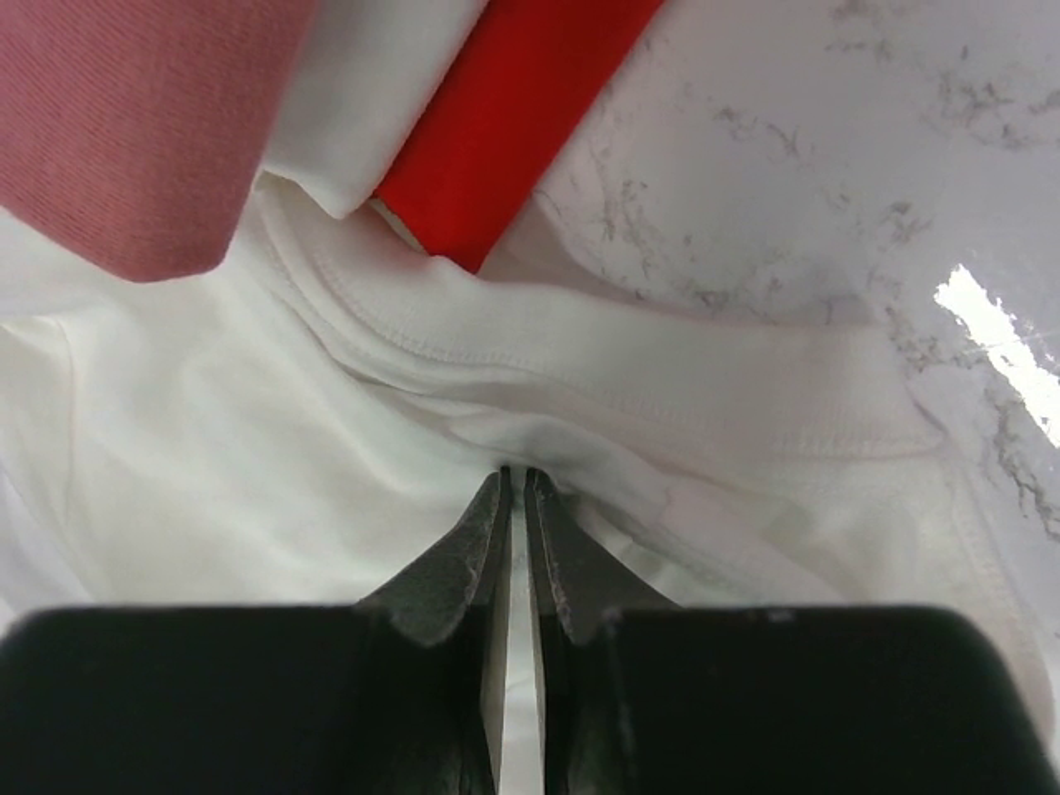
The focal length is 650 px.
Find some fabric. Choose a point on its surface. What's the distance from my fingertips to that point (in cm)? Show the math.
Where the fingertips would meet: pixel (518, 489), depth ~ 14.9 cm
Fabric: pixel (535, 62), depth ~ 10.7 cm
Ahead = object depth - fingertip depth = 10.7 - 14.9 = -4.2 cm
Right of the fingertips ~ 0.3 cm
Down from the fingertips ~ -7.7 cm
Distance = sqrt(ahead**2 + right**2 + down**2) = sqrt((-4.2)**2 + 0.3**2 + (-7.7)**2) = 8.8 cm
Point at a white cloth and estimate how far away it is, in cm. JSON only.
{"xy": [376, 57], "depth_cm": 9.6}
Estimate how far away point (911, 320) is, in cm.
11.2
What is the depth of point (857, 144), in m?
0.108
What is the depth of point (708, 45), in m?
0.113
